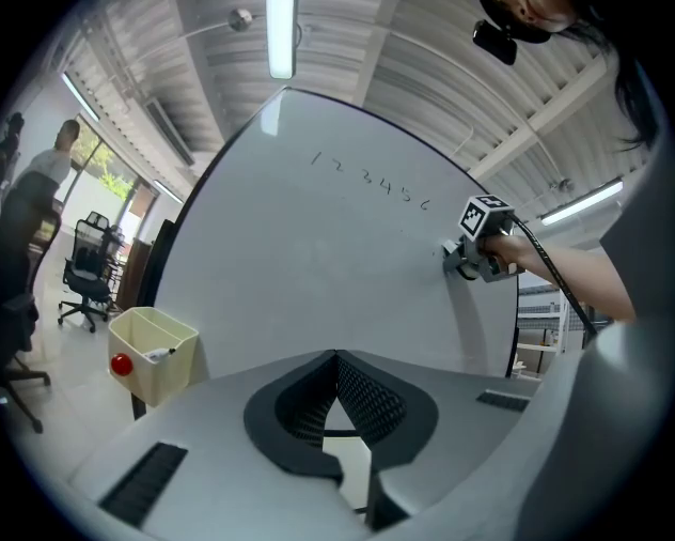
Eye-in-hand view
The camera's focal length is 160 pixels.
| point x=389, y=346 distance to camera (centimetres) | 29.7 |
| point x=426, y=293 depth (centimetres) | 34.2 |
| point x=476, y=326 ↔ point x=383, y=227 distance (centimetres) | 41.2 |
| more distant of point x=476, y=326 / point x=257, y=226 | point x=476, y=326 |
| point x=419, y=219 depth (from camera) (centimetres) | 37.5 |
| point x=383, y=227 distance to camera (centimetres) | 33.9 |
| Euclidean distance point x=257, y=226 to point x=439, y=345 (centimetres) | 47.6 |
